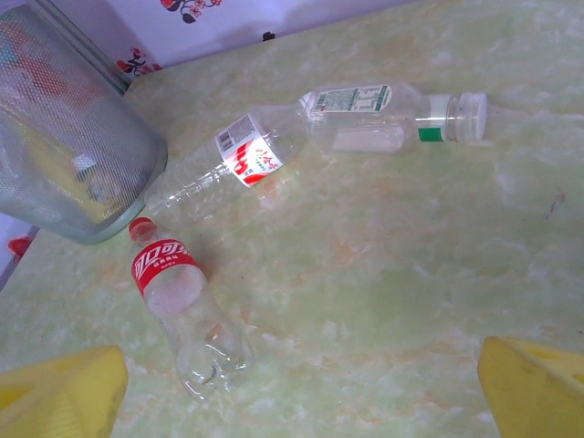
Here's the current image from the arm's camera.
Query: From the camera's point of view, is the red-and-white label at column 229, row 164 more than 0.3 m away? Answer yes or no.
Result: Yes.
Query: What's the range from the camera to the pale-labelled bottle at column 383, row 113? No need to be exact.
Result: Approximately 0.31 m.
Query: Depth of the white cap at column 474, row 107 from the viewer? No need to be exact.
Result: Approximately 0.28 m.
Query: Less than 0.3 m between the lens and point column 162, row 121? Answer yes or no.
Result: No.
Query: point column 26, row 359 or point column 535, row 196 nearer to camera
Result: Point column 535, row 196.
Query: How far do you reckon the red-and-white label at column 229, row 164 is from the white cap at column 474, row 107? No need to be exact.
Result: Approximately 0.24 m.
